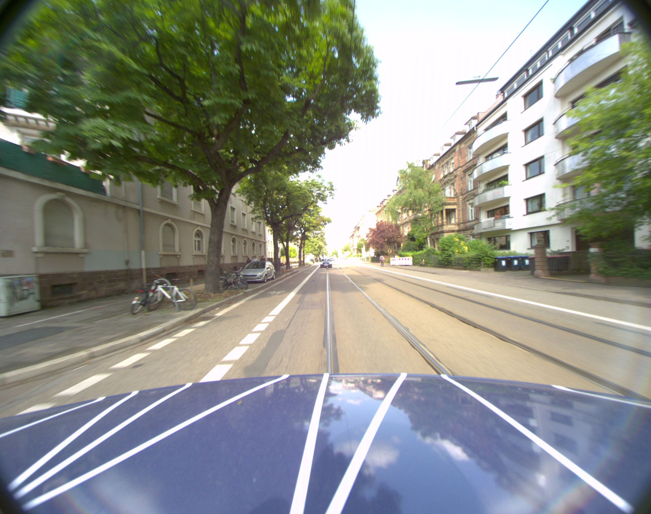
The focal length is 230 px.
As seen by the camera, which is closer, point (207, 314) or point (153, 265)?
point (207, 314)

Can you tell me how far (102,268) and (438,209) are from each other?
30.2 metres

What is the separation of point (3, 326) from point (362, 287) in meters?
11.4

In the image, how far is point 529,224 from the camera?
1881 centimetres

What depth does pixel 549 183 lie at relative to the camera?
17.0 metres

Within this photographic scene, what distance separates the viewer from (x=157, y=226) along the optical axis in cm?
1216

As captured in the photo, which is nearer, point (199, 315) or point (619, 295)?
point (199, 315)

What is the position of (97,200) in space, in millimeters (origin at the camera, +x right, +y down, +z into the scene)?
(-9012, -2314, 8972)

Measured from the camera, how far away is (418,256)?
2817 cm

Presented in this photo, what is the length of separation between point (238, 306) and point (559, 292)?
40.5 feet

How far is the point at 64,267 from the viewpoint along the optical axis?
7.88 m

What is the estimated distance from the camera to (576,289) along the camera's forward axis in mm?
9021

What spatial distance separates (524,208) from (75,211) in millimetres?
28051

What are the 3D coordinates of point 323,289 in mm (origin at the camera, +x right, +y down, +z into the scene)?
(-148, 1552, 11840)

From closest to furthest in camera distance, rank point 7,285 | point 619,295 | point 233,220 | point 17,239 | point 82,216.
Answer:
point 7,285
point 17,239
point 619,295
point 82,216
point 233,220

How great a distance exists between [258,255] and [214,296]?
2071cm

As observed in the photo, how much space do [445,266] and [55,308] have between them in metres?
24.8

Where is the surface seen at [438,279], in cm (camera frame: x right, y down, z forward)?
(705, 124, 1448)

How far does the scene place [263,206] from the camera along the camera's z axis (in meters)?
20.7

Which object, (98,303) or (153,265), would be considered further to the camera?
(153,265)

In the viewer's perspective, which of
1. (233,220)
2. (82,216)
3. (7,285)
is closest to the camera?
(7,285)

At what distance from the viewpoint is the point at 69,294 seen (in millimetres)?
8029

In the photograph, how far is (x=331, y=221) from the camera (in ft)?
140
